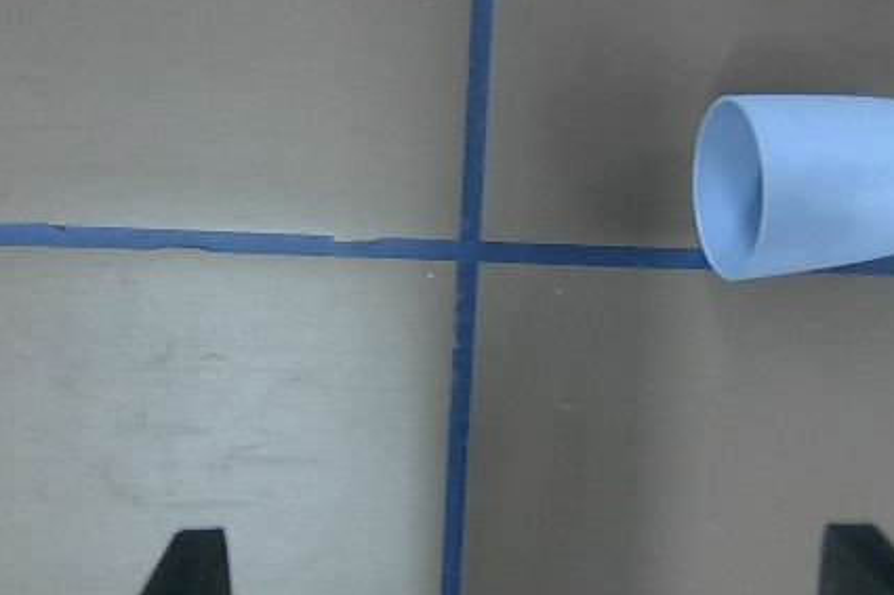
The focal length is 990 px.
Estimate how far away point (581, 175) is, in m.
0.45
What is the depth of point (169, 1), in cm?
43.7
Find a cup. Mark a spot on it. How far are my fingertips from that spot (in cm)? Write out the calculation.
Where the fingertips would meet: pixel (523, 546), depth ≈ 15.9 cm
Cup: pixel (806, 179), depth ≈ 38.5 cm
Forward = object depth - fingertip depth = 38.5 - 15.9 = 22.6 cm
Right of the fingertips ≈ 12.7 cm
Down from the fingertips ≈ -8.9 cm
Straight-line distance = sqrt(forward^2 + right^2 + down^2) = sqrt(22.6^2 + 12.7^2 + (-8.9)^2) = 27.4 cm
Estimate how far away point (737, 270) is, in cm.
42.2
